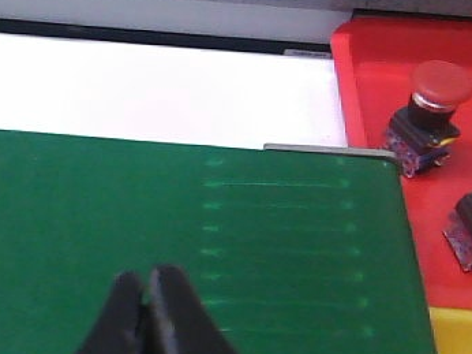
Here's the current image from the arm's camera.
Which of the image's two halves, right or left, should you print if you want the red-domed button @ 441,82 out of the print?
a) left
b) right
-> a) left
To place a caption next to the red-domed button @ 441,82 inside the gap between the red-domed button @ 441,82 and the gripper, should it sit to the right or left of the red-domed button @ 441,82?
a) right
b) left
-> b) left
